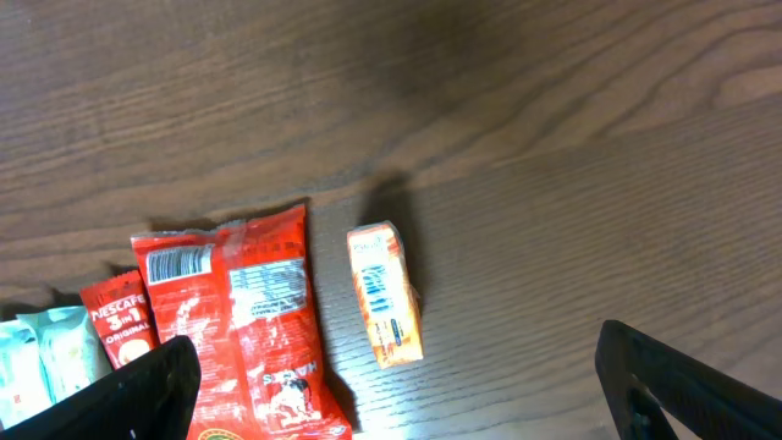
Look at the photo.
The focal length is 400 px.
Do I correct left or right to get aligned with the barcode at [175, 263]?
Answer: Left
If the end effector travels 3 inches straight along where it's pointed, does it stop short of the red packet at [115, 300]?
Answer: Yes
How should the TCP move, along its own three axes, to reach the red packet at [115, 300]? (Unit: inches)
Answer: Left: 6.8 inches, down: 3.1 inches, forward: 5.2 inches
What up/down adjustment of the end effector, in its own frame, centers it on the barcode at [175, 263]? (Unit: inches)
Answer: Down: 2.0 inches
